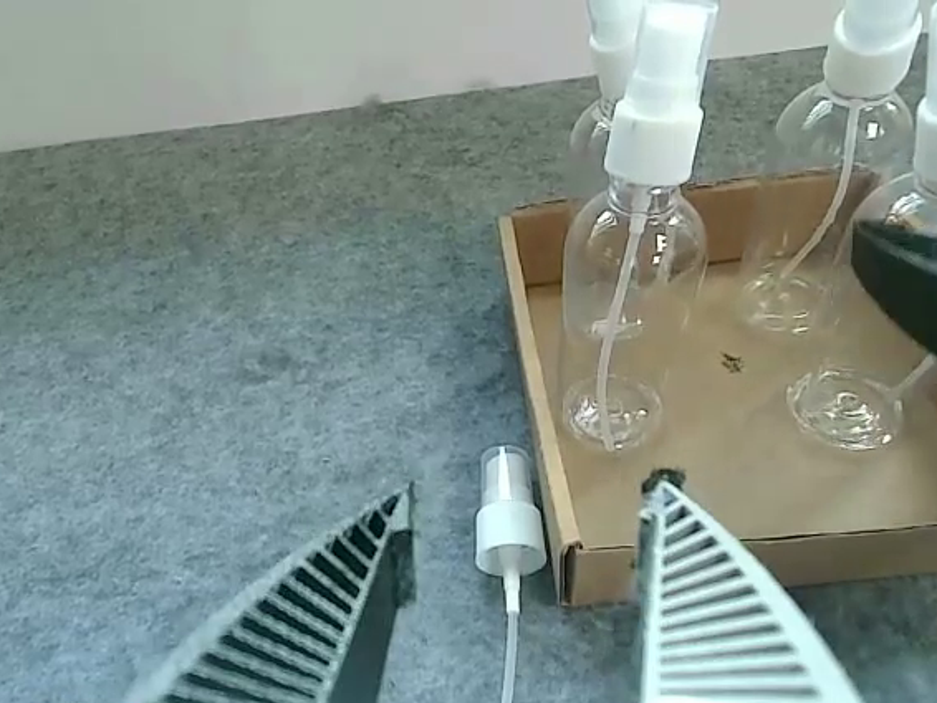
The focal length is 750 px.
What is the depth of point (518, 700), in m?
0.224
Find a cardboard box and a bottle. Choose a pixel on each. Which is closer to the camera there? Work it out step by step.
Cardboard box: at (826, 513), depth ~ 24.8 cm
Bottle: at (636, 247), depth ~ 21.3 cm
Comparison: 21.3 < 24.8
Closer: bottle
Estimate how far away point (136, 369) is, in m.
0.328
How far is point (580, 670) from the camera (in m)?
0.227
